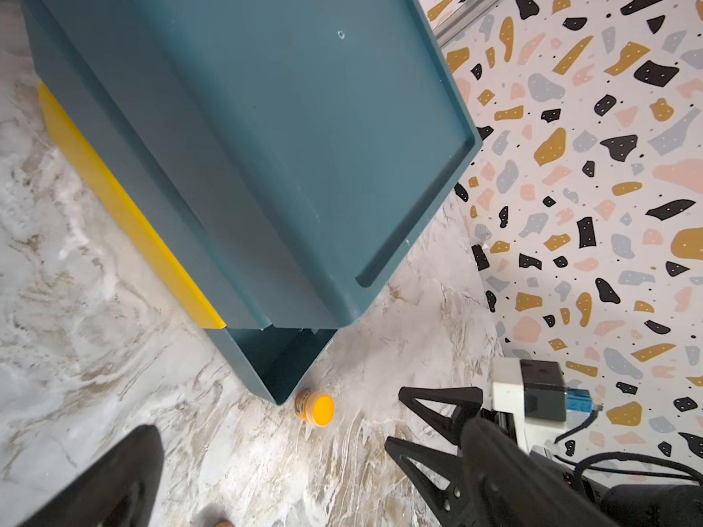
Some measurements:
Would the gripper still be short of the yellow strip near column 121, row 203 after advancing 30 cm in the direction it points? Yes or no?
No
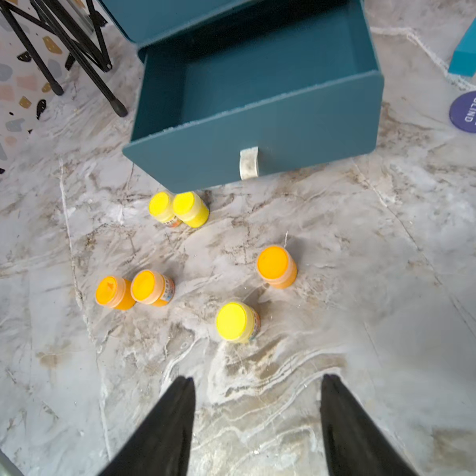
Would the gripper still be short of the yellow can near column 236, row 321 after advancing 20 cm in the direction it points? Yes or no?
No
